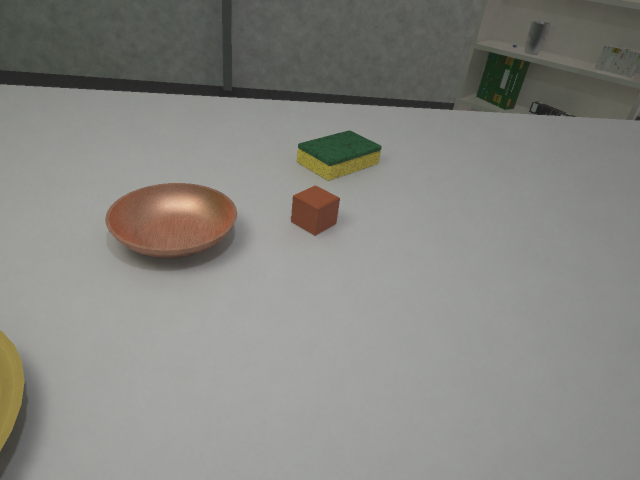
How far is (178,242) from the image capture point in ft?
1.341

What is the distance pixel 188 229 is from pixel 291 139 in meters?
0.259

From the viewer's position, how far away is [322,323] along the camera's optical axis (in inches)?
13.80

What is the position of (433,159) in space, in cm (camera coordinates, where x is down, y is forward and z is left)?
(-11.1, 62.9, -15.7)

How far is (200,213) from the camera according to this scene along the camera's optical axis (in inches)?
17.53

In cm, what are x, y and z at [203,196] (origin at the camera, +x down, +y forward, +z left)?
(-4.3, 44.9, 11.5)

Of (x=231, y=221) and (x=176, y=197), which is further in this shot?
(x=176, y=197)

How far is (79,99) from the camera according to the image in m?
0.674

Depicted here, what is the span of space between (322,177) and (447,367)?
29.1 cm

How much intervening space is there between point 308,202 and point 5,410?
277 millimetres

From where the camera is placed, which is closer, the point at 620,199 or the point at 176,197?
the point at 176,197

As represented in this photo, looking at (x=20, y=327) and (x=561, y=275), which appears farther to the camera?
(x=561, y=275)

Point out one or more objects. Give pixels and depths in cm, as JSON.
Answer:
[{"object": "sponge", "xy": [338, 154], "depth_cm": 54.7}]

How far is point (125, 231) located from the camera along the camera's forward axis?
0.403m

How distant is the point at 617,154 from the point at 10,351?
819 millimetres

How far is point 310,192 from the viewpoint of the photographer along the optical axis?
0.449 metres

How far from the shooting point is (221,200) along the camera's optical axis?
44.0 cm

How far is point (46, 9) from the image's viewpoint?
284.4cm
